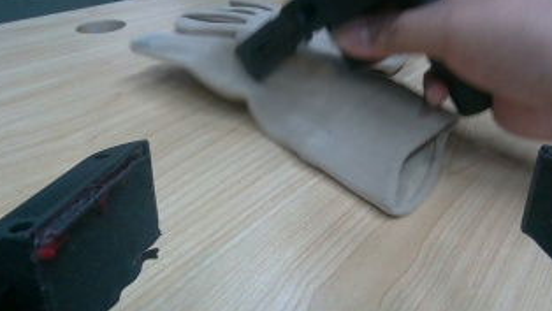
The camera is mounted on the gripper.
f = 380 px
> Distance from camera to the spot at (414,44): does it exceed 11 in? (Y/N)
N
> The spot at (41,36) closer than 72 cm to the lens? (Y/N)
Y
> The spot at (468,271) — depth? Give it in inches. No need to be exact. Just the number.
6
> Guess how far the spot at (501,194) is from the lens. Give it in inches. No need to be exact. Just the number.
8
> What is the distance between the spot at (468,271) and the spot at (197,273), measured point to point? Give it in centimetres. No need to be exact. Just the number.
11
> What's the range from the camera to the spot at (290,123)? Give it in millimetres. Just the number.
237
